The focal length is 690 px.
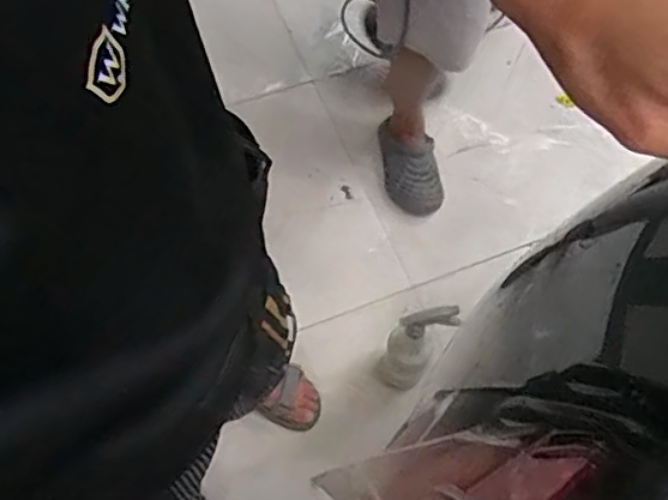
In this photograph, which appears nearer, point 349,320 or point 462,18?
point 462,18

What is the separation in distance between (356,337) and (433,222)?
1.137 feet

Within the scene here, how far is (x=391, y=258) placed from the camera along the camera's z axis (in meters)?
1.573

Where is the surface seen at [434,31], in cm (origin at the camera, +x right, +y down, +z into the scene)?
(17.0, -36.9, 115.5)

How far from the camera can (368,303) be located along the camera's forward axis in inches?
59.70

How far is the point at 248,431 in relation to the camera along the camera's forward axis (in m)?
1.361

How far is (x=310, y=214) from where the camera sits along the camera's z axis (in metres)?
1.643

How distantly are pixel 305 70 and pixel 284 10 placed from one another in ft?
0.598

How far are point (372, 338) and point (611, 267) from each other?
0.530m

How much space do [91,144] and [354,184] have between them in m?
1.387

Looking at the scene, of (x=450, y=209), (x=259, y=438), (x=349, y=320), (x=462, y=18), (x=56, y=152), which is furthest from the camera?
(x=450, y=209)

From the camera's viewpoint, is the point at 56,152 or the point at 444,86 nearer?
the point at 56,152

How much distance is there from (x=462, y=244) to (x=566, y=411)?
4.280ft

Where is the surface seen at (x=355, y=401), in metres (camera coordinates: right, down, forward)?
(0.044, 0.306, 1.388)

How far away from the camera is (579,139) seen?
5.488ft

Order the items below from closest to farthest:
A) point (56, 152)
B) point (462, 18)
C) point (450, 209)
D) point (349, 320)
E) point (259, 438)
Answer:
point (56, 152), point (462, 18), point (259, 438), point (349, 320), point (450, 209)

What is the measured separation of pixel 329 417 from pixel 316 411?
29 millimetres

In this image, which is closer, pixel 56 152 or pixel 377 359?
pixel 56 152

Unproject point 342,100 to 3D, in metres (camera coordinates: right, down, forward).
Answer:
(0.023, -0.393, 1.804)

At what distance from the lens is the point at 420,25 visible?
115.2 centimetres

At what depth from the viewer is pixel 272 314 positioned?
690 millimetres

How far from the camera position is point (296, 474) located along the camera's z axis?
131.8 cm

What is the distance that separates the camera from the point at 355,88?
182.3 centimetres
